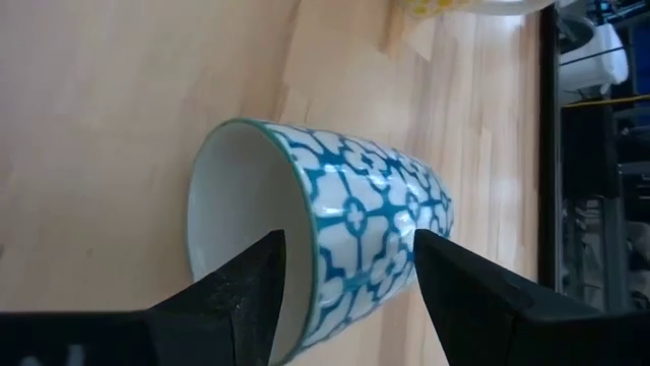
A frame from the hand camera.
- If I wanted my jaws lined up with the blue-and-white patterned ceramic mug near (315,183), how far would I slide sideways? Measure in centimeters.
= 1.3 to the left
